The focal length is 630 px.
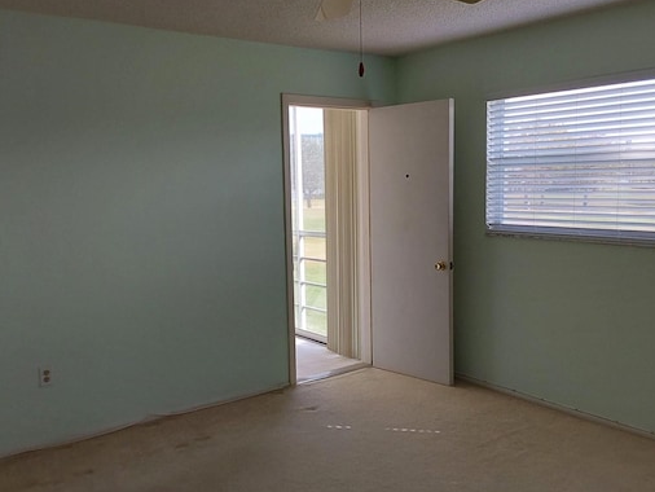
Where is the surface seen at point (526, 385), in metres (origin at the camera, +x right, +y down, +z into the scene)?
(1.33, 0.93, 4.20)

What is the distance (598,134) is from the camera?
143 inches

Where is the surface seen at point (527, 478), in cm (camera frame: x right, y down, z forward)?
(98, 114, 309)

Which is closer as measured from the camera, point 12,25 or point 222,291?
point 12,25

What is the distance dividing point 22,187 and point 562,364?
333cm

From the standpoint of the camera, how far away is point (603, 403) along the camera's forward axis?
12.3 feet

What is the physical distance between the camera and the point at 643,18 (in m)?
3.39

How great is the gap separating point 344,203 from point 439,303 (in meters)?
1.31

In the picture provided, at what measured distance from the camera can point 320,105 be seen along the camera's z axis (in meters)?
4.54

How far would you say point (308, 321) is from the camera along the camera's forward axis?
264 inches

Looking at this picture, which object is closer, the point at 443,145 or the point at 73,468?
the point at 73,468

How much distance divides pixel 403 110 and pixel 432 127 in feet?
1.00

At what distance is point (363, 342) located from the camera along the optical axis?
5113mm

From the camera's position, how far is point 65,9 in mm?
3348

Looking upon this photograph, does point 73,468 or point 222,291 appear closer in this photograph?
point 73,468

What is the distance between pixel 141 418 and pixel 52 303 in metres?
0.91

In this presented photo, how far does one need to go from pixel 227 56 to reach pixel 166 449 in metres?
2.42

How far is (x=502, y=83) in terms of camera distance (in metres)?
4.15

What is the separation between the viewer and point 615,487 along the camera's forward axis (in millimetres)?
2987

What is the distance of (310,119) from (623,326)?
4093 mm

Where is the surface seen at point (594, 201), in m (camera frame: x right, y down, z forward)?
(1.57, -0.26, 3.70)
